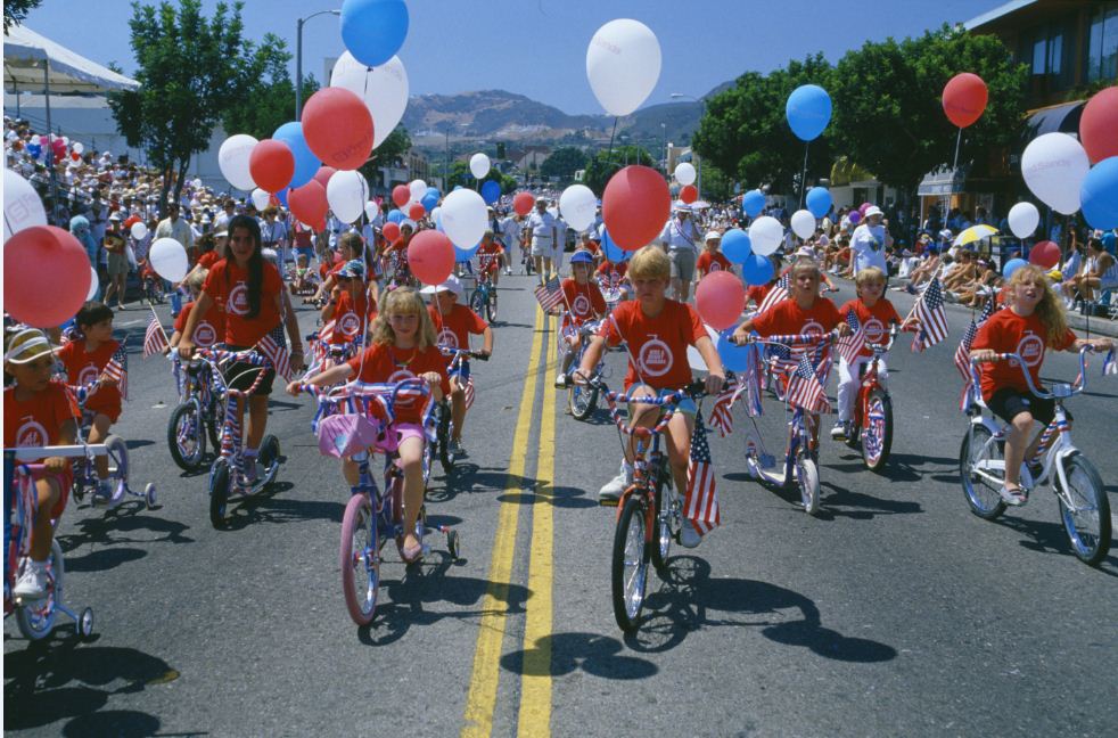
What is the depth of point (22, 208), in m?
5.625
